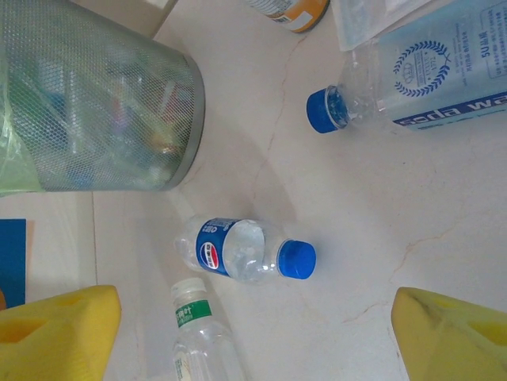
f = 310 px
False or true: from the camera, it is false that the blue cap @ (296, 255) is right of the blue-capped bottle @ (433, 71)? true
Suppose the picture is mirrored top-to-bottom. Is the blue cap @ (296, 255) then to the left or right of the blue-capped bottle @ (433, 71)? left
